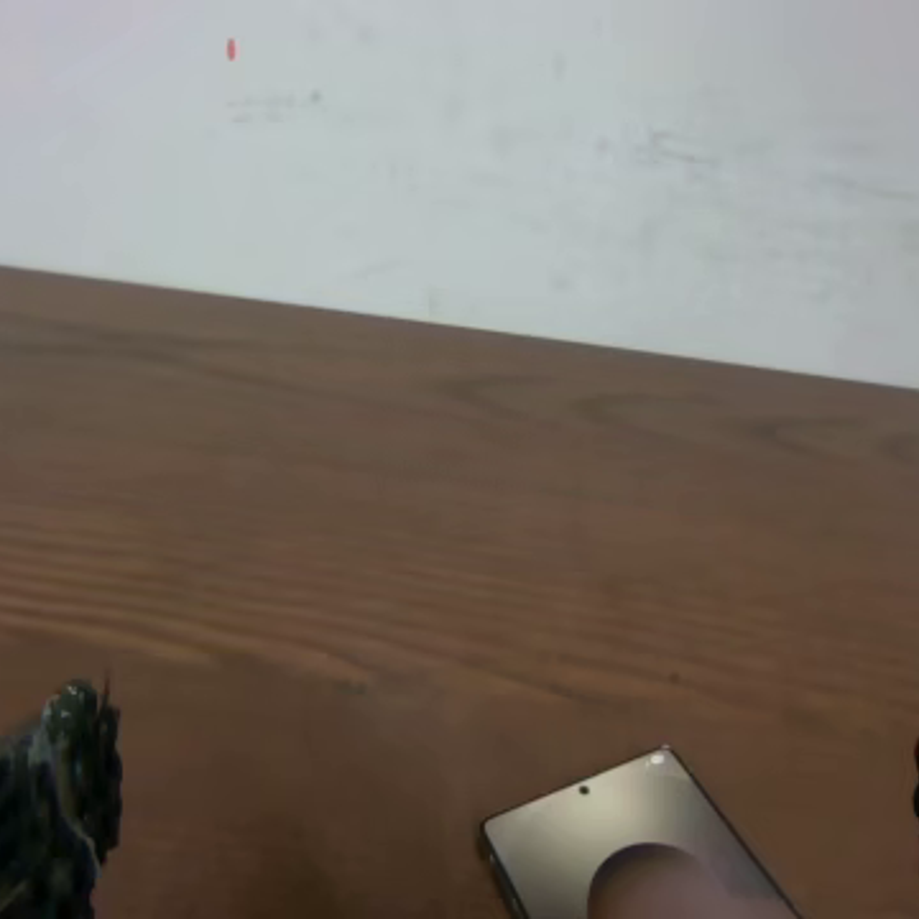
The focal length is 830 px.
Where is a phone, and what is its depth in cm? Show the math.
Pixel: (619, 851)
Edges: (481, 833), (736, 833)
Size in pixels = 736 − 481 = 255 px
Physical size ≈ 8.3 cm
Depth = focal length × physical size / size in pixels = 830 × 8.3 / 255 = 27.0 cm
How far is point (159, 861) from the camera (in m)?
0.246
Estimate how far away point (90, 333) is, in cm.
52.8
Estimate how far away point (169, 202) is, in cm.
57.7
